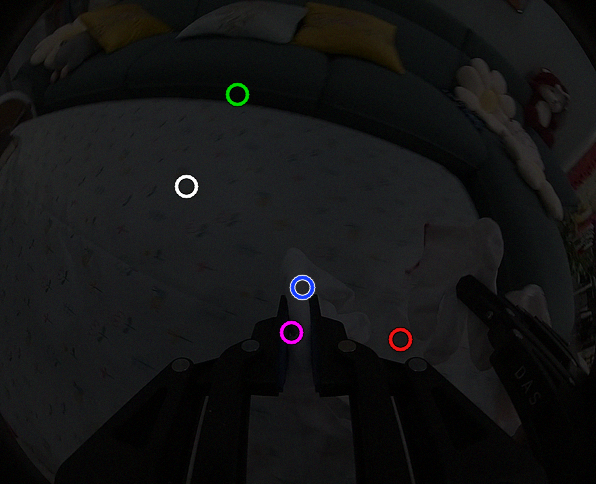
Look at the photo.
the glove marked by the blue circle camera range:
11.0 centimetres
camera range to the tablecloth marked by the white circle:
21.0 centimetres
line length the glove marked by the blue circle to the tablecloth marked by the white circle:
17.2 centimetres
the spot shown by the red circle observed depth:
18.6 centimetres
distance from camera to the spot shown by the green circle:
56.5 centimetres
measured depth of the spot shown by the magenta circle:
9.9 centimetres
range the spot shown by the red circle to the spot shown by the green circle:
71.2 centimetres
